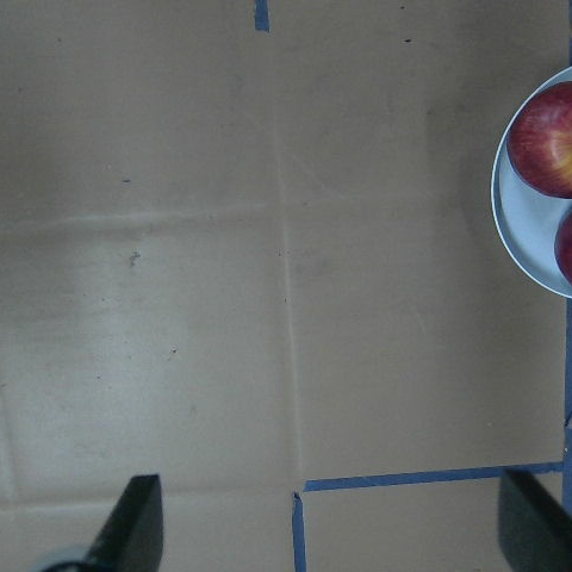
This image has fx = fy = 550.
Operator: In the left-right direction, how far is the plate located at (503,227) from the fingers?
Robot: Right: 15.5 centimetres
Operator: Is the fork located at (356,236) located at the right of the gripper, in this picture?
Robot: Not visible
